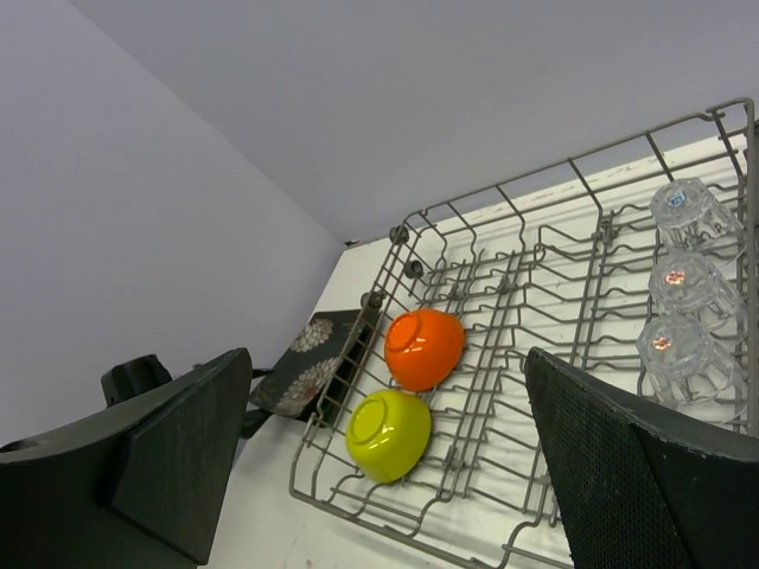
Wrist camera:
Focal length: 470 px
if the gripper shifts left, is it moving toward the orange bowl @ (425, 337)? Nope
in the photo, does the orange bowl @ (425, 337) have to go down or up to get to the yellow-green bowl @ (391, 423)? Down
